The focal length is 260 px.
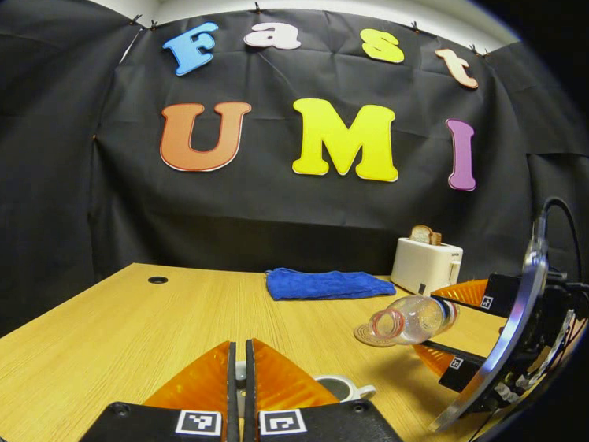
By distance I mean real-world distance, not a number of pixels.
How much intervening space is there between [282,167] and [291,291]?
0.407m

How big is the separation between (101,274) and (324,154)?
34.84 inches

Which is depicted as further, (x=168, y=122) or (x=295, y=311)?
(x=168, y=122)

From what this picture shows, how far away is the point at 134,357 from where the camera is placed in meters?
0.228

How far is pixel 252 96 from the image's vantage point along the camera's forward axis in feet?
2.467

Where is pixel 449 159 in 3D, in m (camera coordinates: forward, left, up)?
(0.739, -0.553, 0.249)

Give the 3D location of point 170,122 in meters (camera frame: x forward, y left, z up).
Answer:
(0.717, 0.396, 0.391)

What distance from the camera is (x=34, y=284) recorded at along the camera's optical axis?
41.0 cm

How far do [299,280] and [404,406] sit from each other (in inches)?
17.38

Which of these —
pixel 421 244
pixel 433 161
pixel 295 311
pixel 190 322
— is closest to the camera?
pixel 190 322

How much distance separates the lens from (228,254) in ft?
2.380

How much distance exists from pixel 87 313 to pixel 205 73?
0.931m

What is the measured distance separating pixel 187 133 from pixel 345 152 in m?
0.505

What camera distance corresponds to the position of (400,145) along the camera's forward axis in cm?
75.2

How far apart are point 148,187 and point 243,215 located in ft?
1.060

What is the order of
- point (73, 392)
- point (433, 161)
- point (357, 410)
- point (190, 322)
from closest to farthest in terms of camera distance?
point (357, 410)
point (73, 392)
point (190, 322)
point (433, 161)

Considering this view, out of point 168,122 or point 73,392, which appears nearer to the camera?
point 73,392

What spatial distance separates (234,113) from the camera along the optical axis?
0.739 m

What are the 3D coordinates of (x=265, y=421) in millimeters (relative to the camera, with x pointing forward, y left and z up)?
(56, 5, -72)

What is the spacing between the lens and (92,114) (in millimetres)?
607

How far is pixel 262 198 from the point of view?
727 millimetres

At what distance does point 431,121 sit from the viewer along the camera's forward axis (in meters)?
0.761

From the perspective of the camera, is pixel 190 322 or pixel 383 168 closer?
pixel 190 322
